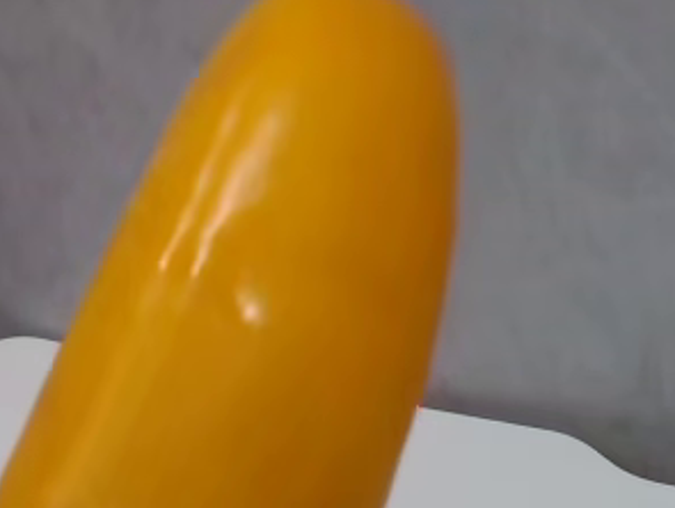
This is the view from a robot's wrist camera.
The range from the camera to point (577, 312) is 620mm.
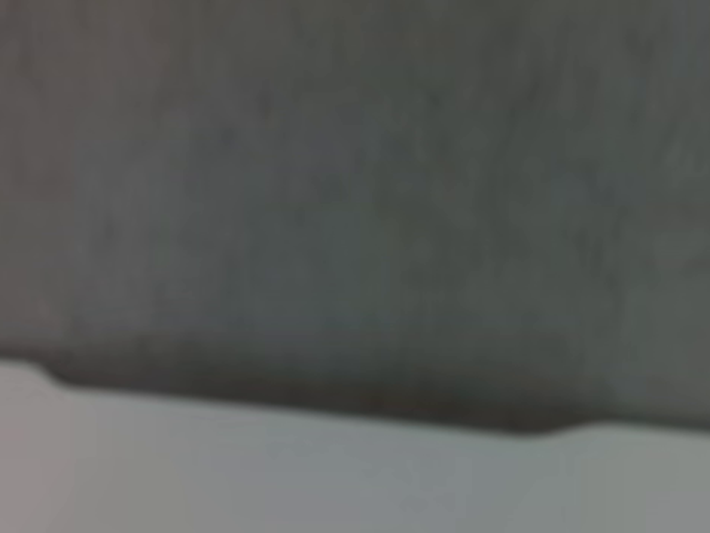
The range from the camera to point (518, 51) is 475mm.
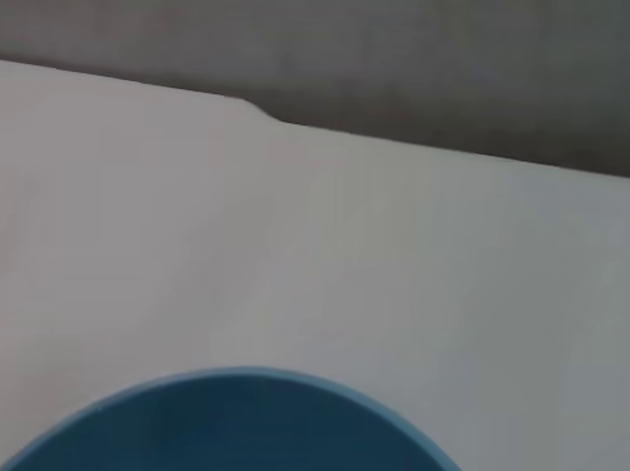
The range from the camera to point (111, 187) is 527mm.
